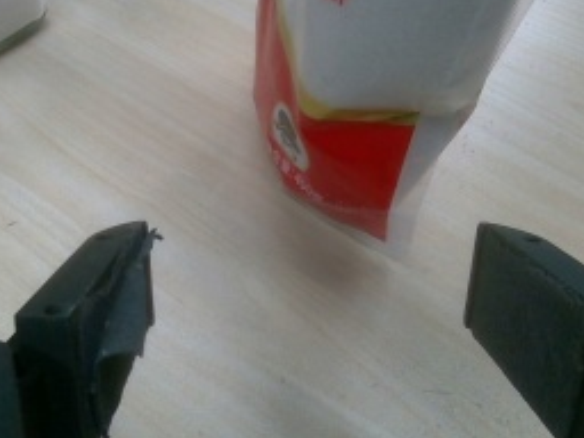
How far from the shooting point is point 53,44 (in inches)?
8.87

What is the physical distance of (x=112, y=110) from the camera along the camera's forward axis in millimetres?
204

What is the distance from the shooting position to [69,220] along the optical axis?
0.17 metres

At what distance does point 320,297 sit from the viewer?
0.533ft

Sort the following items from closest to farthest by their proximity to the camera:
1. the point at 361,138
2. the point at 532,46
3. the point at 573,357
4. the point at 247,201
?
the point at 573,357 → the point at 361,138 → the point at 247,201 → the point at 532,46

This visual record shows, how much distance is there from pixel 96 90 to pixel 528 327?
0.19 metres

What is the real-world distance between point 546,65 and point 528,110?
45 mm

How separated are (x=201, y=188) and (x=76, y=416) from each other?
0.13 metres

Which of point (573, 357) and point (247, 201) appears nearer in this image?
point (573, 357)

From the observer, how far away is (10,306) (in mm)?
146

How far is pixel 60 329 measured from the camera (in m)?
0.06

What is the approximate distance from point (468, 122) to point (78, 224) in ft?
0.56

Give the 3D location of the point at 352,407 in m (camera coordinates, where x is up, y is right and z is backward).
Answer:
(-0.054, 0.017, -0.142)

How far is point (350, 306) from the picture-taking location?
0.16 meters

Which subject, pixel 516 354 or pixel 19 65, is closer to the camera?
pixel 516 354

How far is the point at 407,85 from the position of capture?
0.11 meters

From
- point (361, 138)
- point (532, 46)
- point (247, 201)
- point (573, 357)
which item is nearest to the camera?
point (573, 357)

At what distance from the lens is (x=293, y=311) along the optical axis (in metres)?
0.16

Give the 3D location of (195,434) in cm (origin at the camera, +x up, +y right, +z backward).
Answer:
(-5.8, -2.6, -13.2)

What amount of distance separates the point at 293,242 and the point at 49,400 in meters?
0.12

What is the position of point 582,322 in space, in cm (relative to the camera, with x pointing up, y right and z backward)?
(-1.5, 4.1, -7.2)

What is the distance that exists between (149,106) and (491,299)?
0.16 meters
